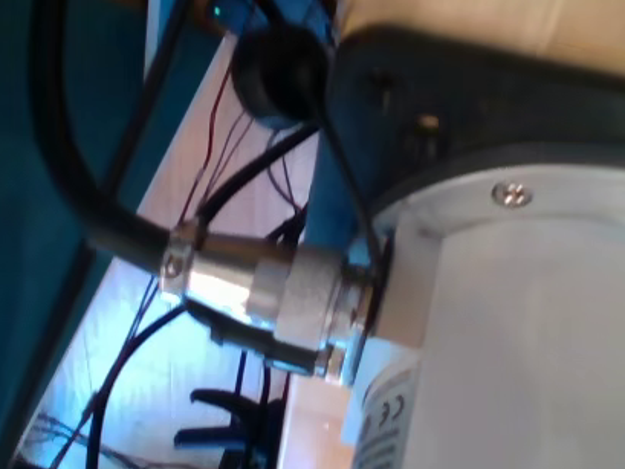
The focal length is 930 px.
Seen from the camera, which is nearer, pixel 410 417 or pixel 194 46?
pixel 410 417

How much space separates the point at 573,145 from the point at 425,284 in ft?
0.15

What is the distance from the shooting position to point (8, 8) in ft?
4.14

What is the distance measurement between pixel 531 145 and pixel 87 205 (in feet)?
0.37

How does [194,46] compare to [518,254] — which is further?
[194,46]

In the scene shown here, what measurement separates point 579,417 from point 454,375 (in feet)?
0.10

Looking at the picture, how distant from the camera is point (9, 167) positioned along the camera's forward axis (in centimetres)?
110.5

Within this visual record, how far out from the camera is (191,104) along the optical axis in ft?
4.49

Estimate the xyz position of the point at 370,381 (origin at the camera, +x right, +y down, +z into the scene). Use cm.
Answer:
(1.4, 3.5, 22.2)

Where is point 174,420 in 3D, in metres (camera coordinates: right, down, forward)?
(-0.307, 0.416, 2.080)

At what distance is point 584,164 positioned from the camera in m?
0.20

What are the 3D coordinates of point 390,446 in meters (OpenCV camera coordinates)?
(0.017, 0.047, 0.210)

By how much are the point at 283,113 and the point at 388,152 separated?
0.03 m

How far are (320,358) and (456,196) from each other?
53 mm

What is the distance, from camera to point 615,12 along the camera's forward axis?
0.626ft

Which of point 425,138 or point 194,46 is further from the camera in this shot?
point 194,46

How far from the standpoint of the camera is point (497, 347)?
213 mm

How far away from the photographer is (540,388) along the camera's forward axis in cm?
20.2

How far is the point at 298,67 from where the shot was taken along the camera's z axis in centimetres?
21.9

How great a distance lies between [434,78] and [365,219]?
0.115 ft

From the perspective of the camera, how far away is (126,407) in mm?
2091
